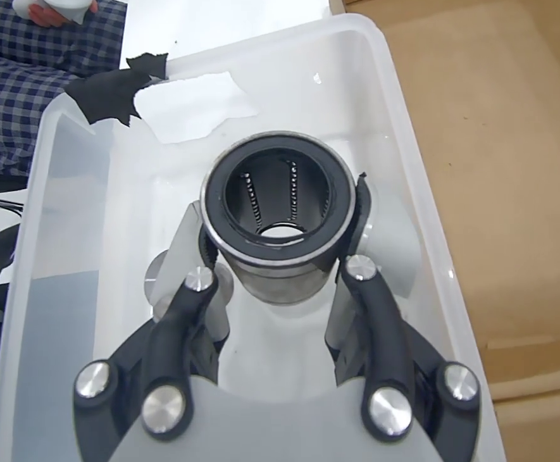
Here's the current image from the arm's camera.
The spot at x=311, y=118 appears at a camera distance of 0.208 meters.
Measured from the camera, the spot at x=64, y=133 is 0.176 meters away.
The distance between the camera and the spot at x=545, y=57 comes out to 0.206 meters.
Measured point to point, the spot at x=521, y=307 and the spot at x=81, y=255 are 0.280 meters apart.
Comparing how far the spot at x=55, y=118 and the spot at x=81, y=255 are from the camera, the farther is the spot at x=81, y=255.
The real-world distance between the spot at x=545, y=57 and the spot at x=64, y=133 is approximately 0.350 meters.
